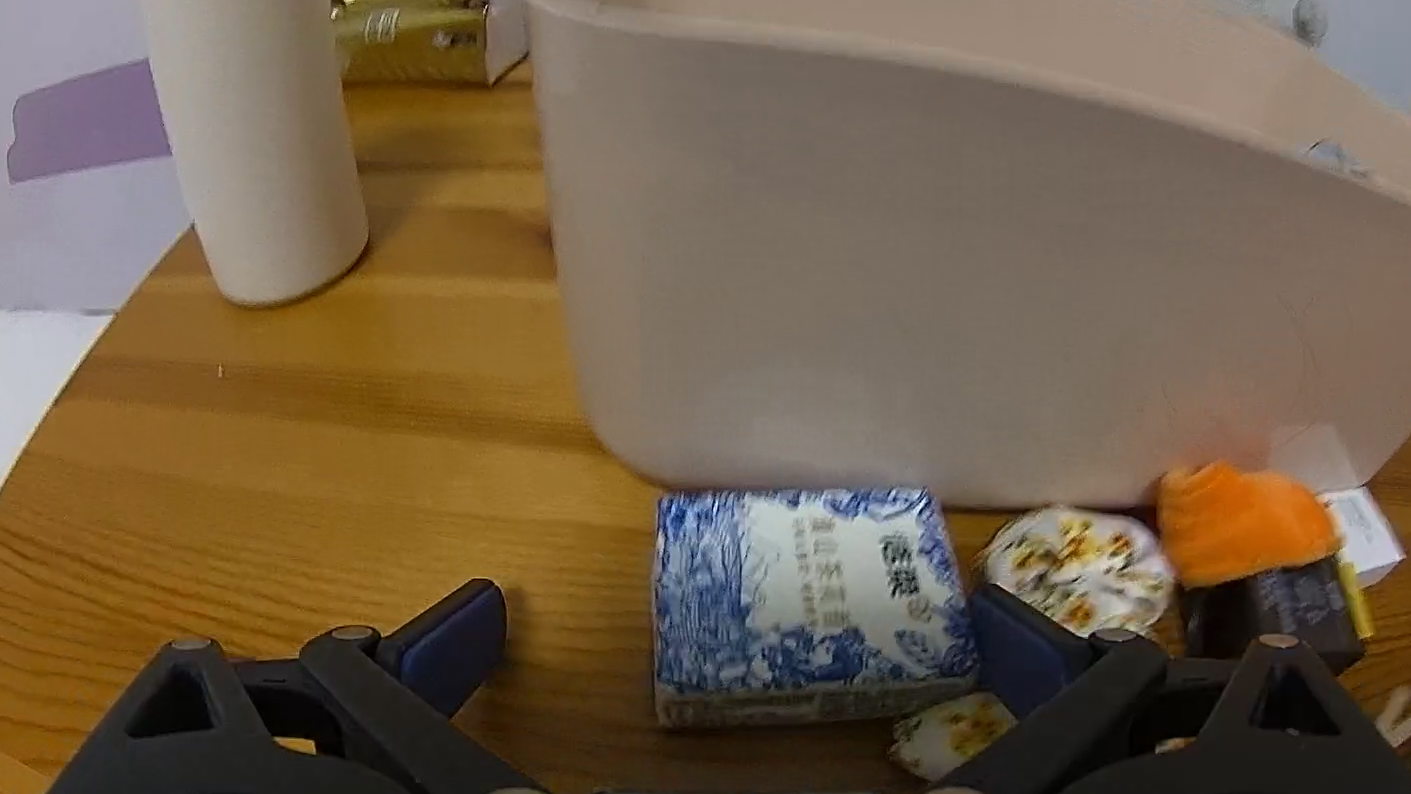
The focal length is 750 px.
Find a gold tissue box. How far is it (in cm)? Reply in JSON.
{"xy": [418, 19], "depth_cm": 32.2}
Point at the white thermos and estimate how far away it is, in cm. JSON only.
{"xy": [251, 100], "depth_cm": 16.7}
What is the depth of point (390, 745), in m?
0.07
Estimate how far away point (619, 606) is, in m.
0.16
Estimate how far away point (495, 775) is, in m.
0.06
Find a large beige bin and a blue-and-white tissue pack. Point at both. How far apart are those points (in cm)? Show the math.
Large beige bin: at (935, 240), depth ≈ 11.0 cm
Blue-and-white tissue pack: at (806, 602), depth ≈ 13.5 cm
Gap in the image plane ≈ 6.4 cm
Depth gap = 13.5 - 11.0 = 2.5 cm
Straight-line distance = √(gap in the image plane² + depth gap²) = √(6.4² + 2.5²) = 6.9 cm
